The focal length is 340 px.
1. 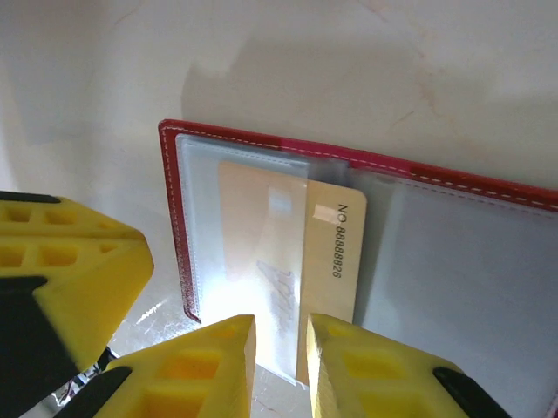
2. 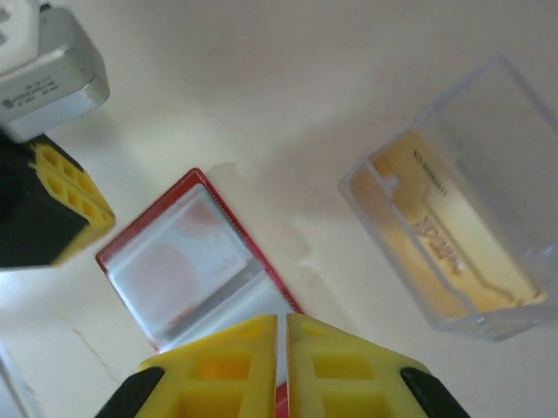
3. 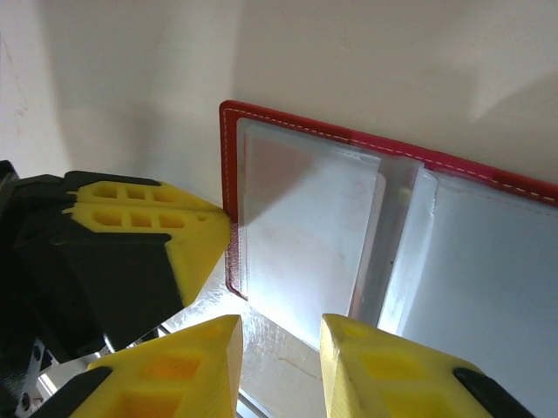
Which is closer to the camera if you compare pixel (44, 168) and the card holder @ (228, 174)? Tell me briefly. That would be the card holder @ (228, 174).
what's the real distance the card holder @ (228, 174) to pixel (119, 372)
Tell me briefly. About 10.1cm, straight-line.
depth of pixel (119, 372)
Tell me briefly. Depth: 6.2cm.
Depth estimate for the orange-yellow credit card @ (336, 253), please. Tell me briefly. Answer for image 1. I'd estimate 10.5cm.
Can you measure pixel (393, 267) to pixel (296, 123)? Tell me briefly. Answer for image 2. Roughly 10.7cm in a straight line.
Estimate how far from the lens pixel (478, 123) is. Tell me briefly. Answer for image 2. The depth is 19.3cm.
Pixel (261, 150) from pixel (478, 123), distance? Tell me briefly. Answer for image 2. It's about 12.8cm.
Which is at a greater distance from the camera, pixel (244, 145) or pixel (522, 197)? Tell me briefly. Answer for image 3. Pixel (244, 145) is further.
